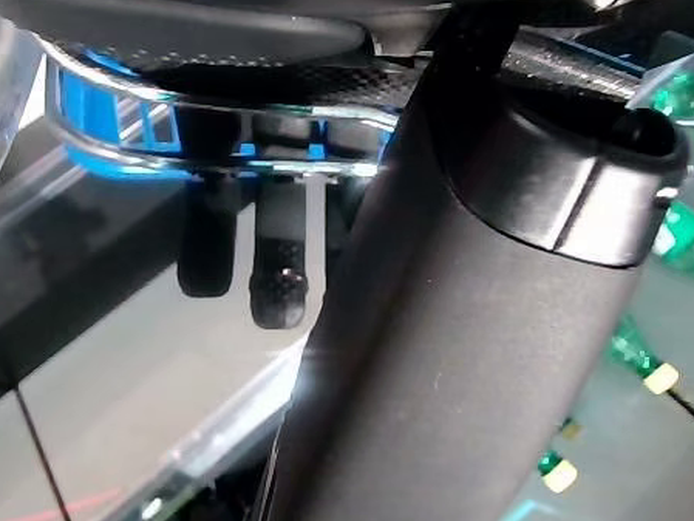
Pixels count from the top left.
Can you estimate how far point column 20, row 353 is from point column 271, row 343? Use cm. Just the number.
41.9
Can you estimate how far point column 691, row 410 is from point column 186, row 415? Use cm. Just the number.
72.3
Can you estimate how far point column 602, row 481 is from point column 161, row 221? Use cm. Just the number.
74.1
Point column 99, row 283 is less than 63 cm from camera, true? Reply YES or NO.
NO
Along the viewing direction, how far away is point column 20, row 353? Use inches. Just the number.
32.1
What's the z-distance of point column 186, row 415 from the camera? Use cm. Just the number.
79.1
